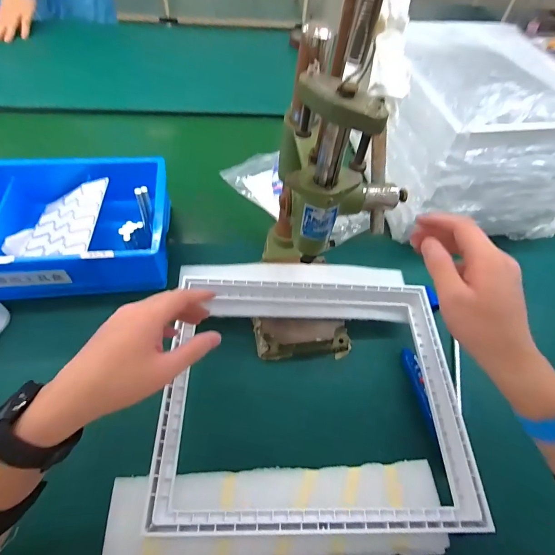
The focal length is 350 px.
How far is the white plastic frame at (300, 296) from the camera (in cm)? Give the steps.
Endpoints: (146, 527), (495, 527)
Real size ≈ 39.9 cm
Apparent size = 495 - 146 = 349 px
Distance from the camera = focal length * real size / apparent size = 350 * 39.9 / 349 = 40.0 cm
